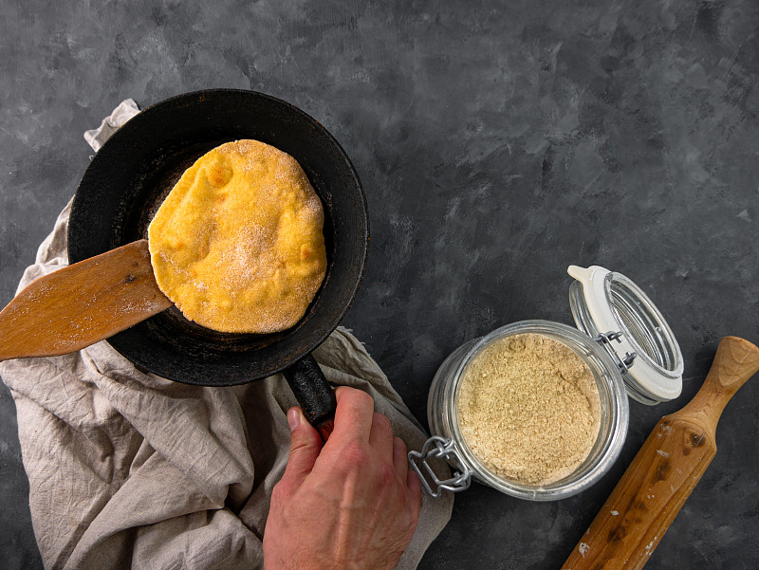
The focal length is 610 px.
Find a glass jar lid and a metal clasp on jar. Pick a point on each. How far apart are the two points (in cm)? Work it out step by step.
Glass jar lid: at (628, 332), depth ≈ 38.5 cm
Metal clasp on jar: at (449, 456), depth ≈ 39.6 cm
Offset across the image ≈ 13.9 cm
Depth offset = 39.6 − 38.5 = 1.1 cm
Distance = √(offset across the image² + depth offset²) = √(13.9² + 1.1²) = 13.9 cm
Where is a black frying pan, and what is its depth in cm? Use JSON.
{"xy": [151, 180], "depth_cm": 40.2}
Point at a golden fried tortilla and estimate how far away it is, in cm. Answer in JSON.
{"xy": [241, 241], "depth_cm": 37.0}
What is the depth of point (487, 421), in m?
0.39
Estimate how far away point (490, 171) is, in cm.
47.1
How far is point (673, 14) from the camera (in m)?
0.48
